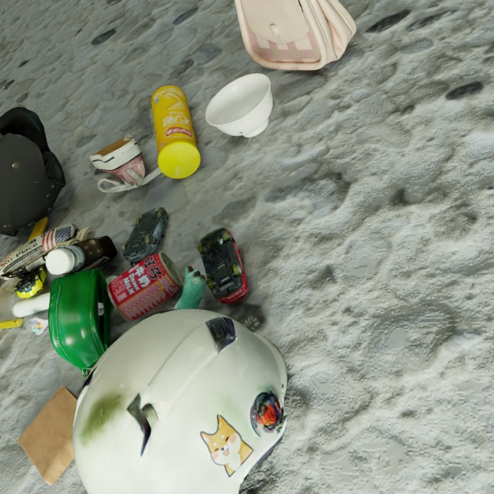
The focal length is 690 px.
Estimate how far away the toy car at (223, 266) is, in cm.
92.9
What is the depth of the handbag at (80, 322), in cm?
96.7
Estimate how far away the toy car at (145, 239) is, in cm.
109.2
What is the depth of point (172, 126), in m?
1.186
